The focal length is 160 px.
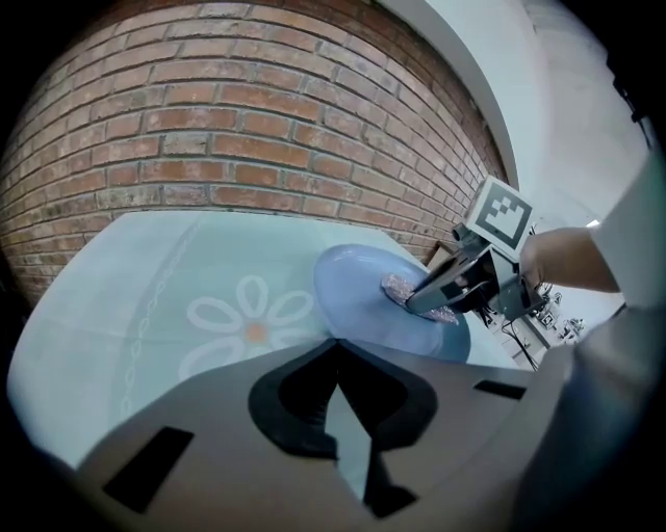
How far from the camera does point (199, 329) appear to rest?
0.115 metres

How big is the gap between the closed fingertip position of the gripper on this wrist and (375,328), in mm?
80

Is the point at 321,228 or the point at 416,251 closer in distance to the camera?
the point at 321,228

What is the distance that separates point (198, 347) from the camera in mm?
103

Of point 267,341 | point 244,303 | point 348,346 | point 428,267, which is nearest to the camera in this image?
point 348,346

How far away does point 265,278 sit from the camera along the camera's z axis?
7.83 inches

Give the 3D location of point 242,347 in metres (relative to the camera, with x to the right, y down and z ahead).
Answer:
(-0.083, 0.075, 0.120)

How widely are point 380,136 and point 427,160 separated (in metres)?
0.234

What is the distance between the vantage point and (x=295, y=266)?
24.0 centimetres

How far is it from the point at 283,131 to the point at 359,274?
35.6 centimetres

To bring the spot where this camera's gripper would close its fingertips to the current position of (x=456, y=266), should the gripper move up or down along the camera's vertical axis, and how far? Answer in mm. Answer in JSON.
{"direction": "up", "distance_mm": 51}

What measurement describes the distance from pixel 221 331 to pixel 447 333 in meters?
0.276

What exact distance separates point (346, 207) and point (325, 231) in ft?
0.452

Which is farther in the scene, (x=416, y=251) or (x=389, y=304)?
(x=416, y=251)

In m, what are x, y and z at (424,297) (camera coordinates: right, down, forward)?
(0.111, 0.041, 0.177)

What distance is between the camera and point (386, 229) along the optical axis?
59.2 centimetres

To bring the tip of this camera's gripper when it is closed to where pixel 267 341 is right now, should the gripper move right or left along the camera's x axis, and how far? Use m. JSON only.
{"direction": "left", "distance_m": 0.071}

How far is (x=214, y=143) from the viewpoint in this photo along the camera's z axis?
0.776 feet

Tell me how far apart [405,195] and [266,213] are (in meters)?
0.481

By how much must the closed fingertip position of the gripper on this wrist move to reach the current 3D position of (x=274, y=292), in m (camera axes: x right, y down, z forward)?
(-0.082, -0.019, 0.075)

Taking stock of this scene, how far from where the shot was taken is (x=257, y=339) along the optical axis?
0.433 feet

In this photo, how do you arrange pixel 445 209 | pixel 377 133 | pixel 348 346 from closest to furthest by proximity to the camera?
pixel 348 346 → pixel 377 133 → pixel 445 209

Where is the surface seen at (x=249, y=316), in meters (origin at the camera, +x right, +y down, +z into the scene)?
(-0.089, 0.054, 0.148)

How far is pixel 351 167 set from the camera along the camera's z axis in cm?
39.5

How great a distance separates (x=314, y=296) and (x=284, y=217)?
27.2cm

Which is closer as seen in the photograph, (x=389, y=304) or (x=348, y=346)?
(x=348, y=346)

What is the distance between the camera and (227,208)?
33.2cm
